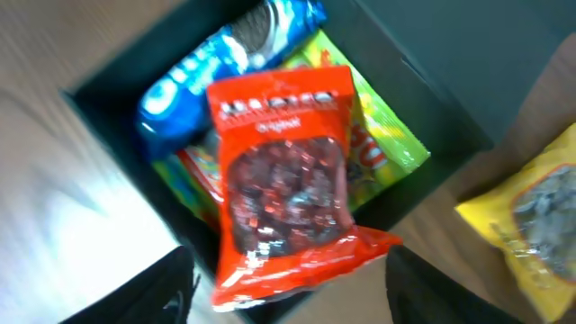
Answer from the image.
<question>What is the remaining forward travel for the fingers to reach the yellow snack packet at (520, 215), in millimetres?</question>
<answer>119</answer>
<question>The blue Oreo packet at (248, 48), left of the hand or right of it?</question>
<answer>left</answer>
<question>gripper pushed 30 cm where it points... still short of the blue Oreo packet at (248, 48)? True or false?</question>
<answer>false</answer>
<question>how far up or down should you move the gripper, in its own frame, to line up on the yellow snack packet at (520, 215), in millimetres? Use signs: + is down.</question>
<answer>63</answer>
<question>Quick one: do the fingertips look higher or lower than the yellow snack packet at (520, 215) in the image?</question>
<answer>lower</answer>
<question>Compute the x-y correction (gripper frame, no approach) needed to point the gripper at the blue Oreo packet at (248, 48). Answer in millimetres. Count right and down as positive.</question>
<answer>(-29, -57)</answer>
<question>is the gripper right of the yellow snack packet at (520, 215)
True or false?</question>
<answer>false</answer>
